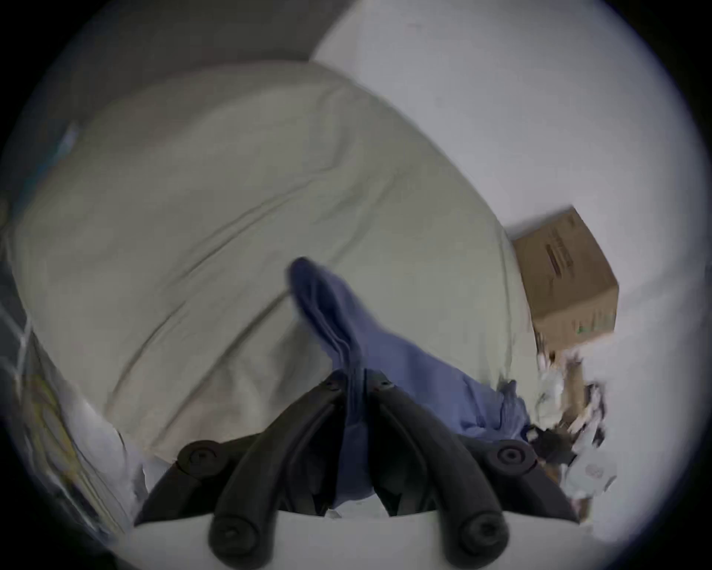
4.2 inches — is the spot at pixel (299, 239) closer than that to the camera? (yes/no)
no
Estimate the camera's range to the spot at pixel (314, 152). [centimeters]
29.1 centimeters from the camera.
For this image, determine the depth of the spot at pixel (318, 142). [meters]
0.307 meters.
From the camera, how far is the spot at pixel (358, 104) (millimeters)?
Around 515 millimeters.
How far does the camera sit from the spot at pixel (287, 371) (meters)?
I'd say 0.164 meters.
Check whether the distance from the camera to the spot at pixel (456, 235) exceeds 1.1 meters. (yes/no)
no
